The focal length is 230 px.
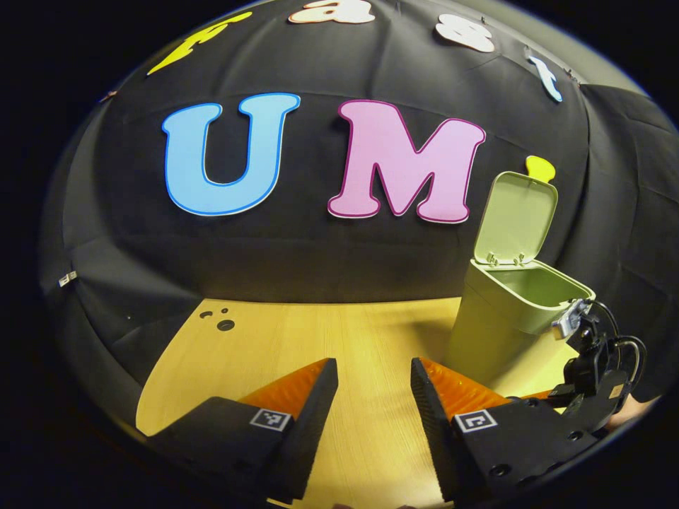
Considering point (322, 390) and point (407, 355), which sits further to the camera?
point (407, 355)

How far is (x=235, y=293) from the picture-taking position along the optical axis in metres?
0.624

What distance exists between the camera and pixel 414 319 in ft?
1.957

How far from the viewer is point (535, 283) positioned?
35.0cm

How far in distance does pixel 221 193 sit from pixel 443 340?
65.7 centimetres

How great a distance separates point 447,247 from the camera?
55.5 centimetres

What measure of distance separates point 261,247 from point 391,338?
409 mm

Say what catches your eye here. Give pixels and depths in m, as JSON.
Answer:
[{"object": "black cloth wall", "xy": [315, 261], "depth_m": 0.563}]

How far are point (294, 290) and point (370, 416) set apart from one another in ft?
1.373

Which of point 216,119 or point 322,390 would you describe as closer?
point 322,390

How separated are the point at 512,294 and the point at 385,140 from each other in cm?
40.4

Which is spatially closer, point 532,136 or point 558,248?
point 532,136

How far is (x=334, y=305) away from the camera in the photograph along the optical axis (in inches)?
26.34

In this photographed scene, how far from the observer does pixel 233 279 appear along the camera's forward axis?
1.931 ft

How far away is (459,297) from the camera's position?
0.667m

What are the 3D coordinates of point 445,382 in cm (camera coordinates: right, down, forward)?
(5.5, 7.9, 9.4)

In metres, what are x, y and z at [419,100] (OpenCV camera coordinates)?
(0.161, -0.398, 0.376)

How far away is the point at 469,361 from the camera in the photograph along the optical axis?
12.84 inches
